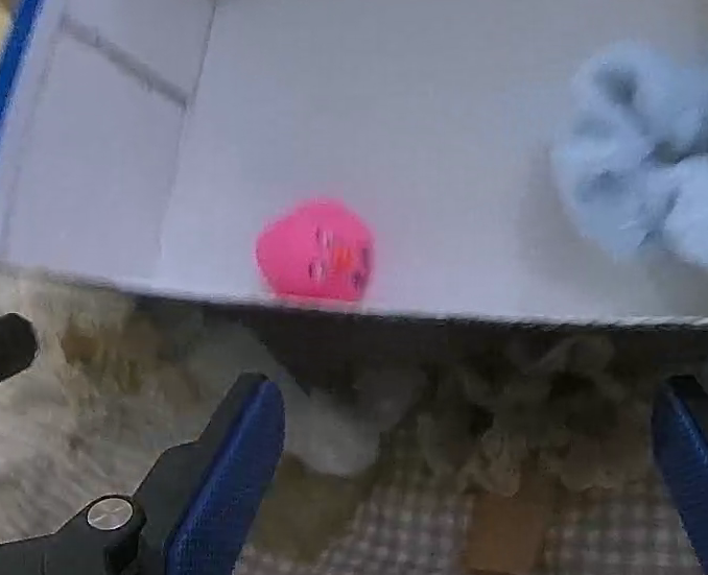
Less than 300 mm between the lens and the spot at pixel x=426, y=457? Yes
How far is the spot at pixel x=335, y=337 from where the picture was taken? 248 mm
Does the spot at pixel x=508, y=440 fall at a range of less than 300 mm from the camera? Yes
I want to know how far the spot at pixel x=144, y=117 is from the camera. 310 mm
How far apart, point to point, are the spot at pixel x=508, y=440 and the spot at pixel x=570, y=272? 66 mm
